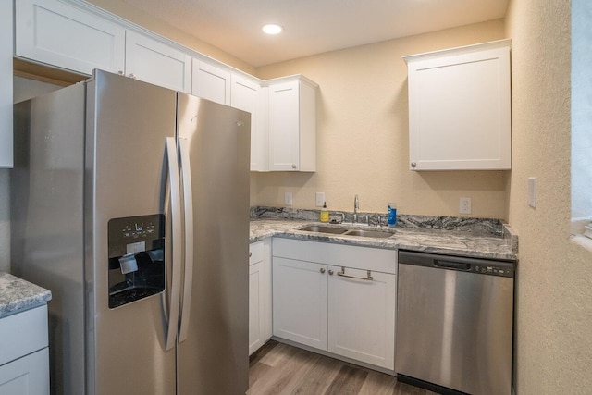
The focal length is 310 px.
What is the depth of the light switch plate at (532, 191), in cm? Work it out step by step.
Opposite edges: (532, 177), (532, 208)
Physical span ≈ 13.2 cm
Apparent span = 208 − 177 = 31 px
Distance = focal length × physical span ÷ apparent span = 310 × 13.2 ÷ 31 = 132.0 cm
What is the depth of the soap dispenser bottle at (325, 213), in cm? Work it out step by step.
Opposite edges: (324, 201), (324, 222)
Physical span ≈ 19.8 cm
Apparent span = 222 − 201 = 21 px
Distance = focal length × physical span ÷ apparent span = 310 × 19.8 ÷ 21 = 292.3 cm
